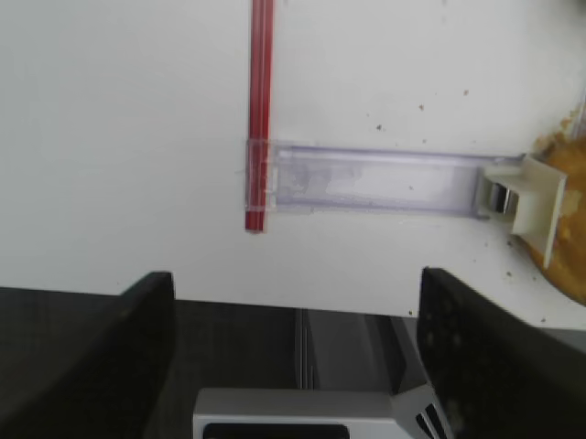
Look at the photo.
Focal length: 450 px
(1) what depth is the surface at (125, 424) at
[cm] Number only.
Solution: 9.0
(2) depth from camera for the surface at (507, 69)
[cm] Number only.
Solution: 22.2
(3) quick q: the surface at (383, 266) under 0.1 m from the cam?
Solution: Nope.
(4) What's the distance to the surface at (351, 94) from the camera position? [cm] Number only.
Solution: 22.8
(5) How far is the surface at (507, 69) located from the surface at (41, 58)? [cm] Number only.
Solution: 23.2
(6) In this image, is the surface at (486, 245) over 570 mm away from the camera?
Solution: Nope.
